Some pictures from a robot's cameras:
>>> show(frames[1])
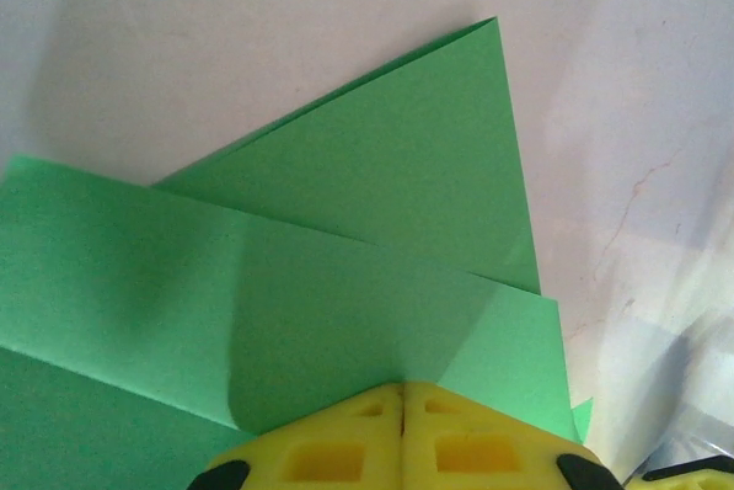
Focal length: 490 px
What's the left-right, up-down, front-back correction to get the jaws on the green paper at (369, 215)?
Travel 0.6 cm left, 4.0 cm up and 0.2 cm forward.
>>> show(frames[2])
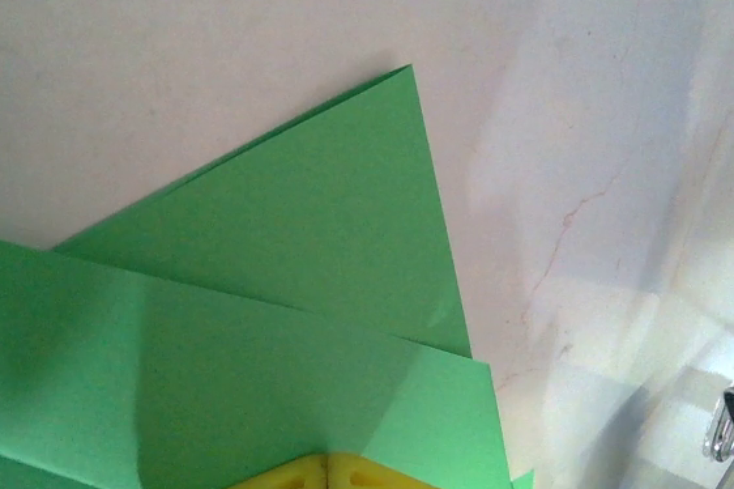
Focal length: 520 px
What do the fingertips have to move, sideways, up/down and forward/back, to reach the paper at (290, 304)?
Go 0.6 cm left, 3.6 cm up and 0.0 cm back.
